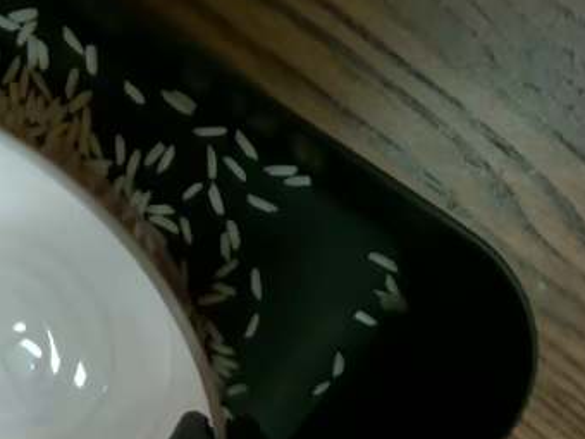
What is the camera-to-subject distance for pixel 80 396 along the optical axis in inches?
4.65

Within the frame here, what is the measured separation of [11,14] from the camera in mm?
110

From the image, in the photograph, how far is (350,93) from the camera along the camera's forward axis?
0.12 metres

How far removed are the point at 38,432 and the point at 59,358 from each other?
1.9cm

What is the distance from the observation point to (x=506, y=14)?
0.387ft

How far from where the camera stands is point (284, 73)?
4.65 inches

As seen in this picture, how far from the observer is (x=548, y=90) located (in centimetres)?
12.1

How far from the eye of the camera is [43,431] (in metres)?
0.12

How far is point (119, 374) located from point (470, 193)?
85 mm

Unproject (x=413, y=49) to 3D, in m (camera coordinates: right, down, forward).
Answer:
(0.024, -0.034, 0.118)

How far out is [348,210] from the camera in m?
0.12

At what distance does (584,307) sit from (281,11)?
93mm

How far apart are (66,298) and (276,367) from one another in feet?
0.16

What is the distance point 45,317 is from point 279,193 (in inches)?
2.25

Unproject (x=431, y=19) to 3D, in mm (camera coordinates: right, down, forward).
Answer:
(27, -40, 117)

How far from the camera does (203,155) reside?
0.387 feet

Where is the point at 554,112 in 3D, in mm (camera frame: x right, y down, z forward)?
(53, -22, 123)

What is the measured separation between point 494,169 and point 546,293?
0.102 feet
